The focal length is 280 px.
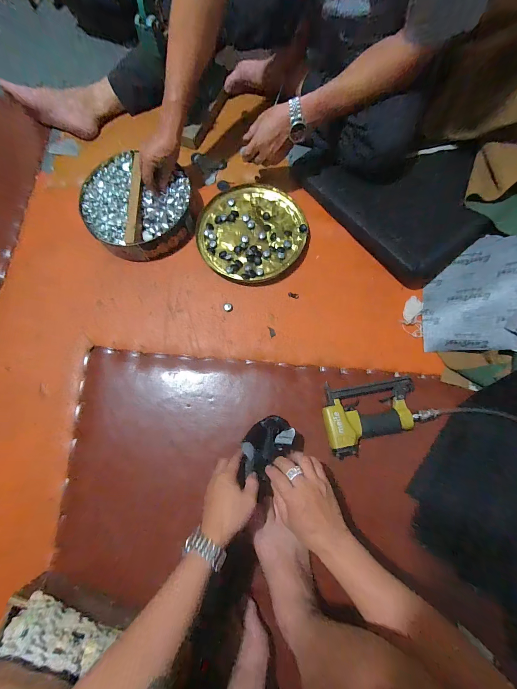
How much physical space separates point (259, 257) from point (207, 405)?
0.362 metres

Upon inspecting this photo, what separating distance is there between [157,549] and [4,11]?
60.81 inches

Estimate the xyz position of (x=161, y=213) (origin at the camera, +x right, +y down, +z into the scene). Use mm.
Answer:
(-227, -308, 660)

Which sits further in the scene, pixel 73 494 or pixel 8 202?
pixel 8 202

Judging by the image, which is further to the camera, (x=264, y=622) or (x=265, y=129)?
(x=265, y=129)

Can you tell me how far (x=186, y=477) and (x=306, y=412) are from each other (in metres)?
0.281

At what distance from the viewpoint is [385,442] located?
1.871ft

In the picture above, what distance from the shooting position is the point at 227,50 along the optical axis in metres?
0.707

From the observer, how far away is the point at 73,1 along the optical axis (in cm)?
81.3

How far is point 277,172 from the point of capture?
72.2 cm

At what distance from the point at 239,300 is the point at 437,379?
460 millimetres

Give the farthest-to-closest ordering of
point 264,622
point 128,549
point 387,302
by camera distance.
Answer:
point 387,302 → point 128,549 → point 264,622

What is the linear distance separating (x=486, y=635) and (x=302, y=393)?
0.510 meters

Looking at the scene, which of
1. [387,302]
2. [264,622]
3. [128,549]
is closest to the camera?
[264,622]

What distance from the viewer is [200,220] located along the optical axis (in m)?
0.686

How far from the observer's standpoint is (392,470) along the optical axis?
561 millimetres

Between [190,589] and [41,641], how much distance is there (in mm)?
253

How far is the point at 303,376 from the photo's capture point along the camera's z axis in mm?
620

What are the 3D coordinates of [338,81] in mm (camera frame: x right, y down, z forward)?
(152, -501, 536)

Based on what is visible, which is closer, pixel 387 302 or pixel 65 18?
pixel 387 302

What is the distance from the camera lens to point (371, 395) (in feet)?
1.912

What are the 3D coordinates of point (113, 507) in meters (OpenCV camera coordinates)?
(-0.292, 0.329, 0.566)

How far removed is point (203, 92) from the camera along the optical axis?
72.9 cm
